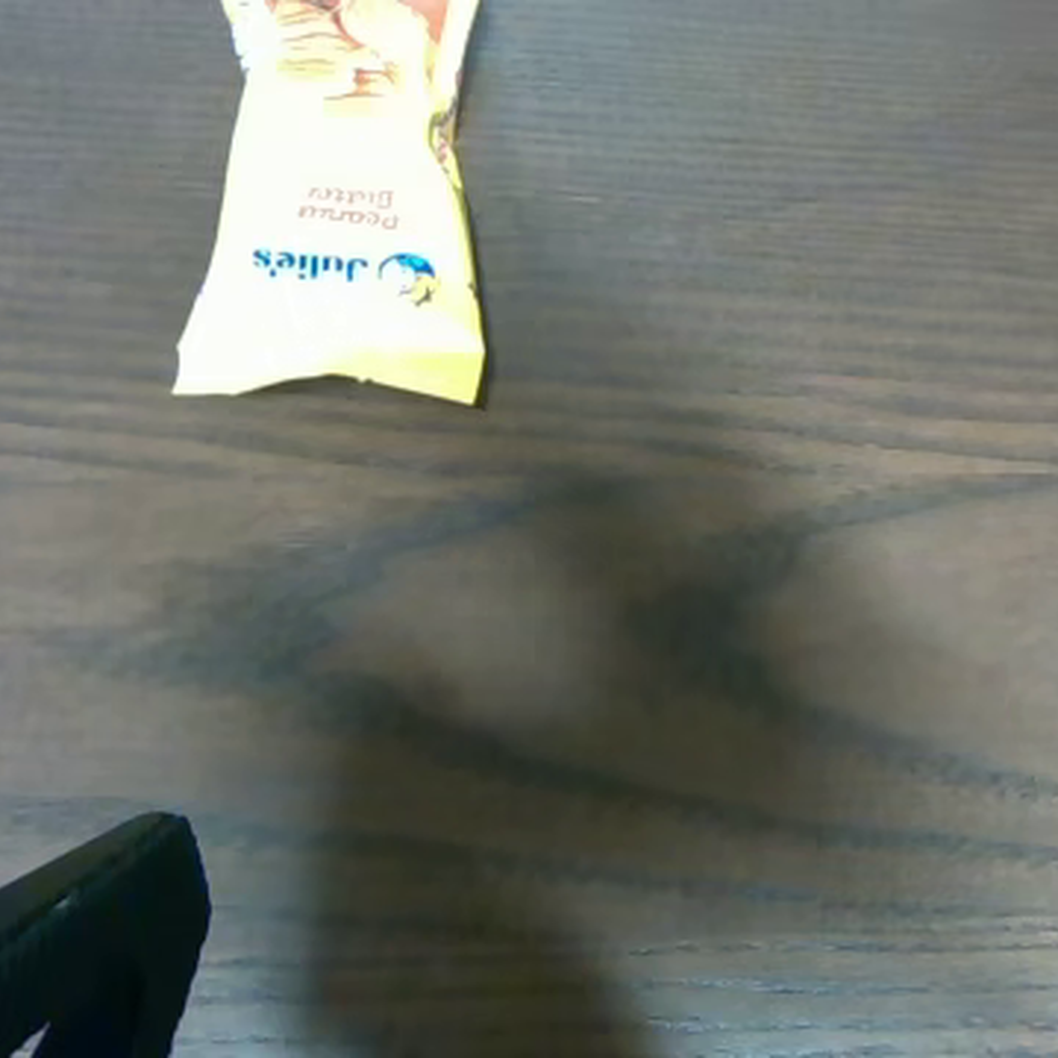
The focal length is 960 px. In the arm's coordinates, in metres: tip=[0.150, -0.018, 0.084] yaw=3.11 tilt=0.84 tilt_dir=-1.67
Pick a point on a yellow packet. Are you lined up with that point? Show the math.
Yellow packet: pixel (339, 295)
Where the gripper would land if lowered vertically: (593, 889)
Error right in the image ≈ -0.059 m
Error up in the image ≈ 0.119 m
Image right, in the arm's axes = (cos(yaw), sin(yaw)) = (cos(3.11), sin(3.11)) = (-1.000, 0.032)
Image up, in the arm's axes = (-sin(yaw), cos(yaw)) = (-0.032, -1.000)
Move = error right × image right + error up × image up = -0.059 × (-1.000, 0.032) + 0.119 × (-0.032, -1.000) = (0.055, -0.121) m
New position = tip + move = (0.150, -0.018) + (0.055, -0.121) = (0.205, -0.139) m
Distance to move = √(0.055² + (-0.121)²) = 0.133 m
Lined up (within 0.02 m)? 0.133 ≥ 0.02, so no
